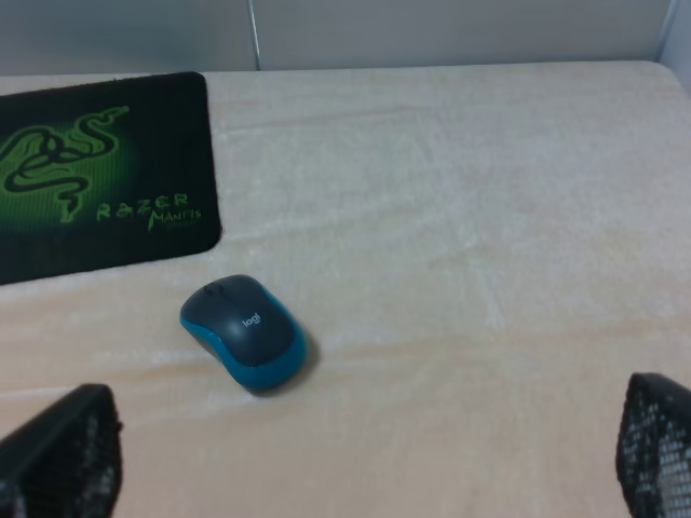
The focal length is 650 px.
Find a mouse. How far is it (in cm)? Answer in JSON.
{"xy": [233, 315], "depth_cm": 40.3}
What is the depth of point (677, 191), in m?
0.519
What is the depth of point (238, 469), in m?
0.374
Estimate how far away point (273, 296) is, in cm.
45.9
